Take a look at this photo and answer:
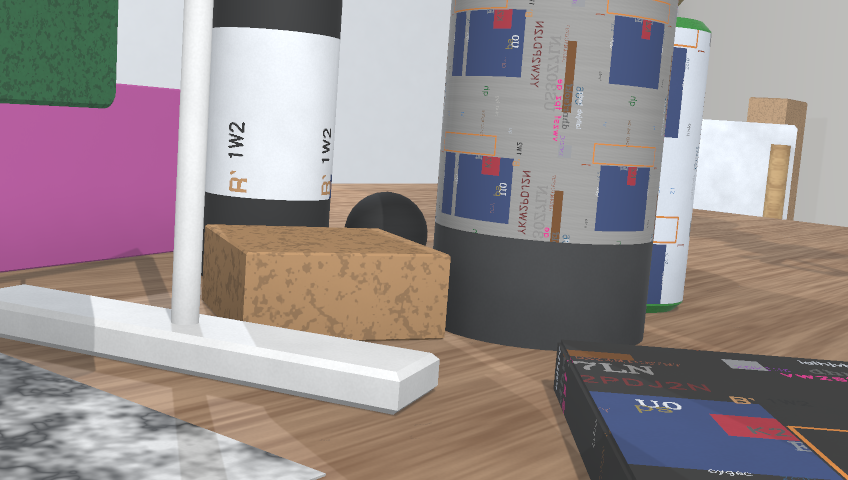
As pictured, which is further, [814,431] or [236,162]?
[236,162]

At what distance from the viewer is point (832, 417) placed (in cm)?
22.9

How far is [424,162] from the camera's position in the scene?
3.69 metres

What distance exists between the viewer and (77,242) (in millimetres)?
454

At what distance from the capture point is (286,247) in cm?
33.5

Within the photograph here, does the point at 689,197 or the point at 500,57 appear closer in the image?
the point at 500,57

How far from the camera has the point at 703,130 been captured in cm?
143.6

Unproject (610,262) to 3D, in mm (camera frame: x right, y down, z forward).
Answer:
(69, 8, 349)

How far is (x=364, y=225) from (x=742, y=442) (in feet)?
0.94

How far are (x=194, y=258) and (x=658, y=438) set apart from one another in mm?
154

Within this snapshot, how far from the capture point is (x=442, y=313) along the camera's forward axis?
0.35 meters

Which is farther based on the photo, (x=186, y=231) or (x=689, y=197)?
(x=689, y=197)

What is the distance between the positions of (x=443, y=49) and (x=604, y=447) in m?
3.54

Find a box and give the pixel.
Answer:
(327,281)

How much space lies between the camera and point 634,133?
1.134 feet

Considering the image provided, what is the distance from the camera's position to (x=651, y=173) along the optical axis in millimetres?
357

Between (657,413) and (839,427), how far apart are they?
43mm

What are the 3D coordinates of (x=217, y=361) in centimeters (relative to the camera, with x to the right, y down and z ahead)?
(-6.0, 3.5, 27.5)
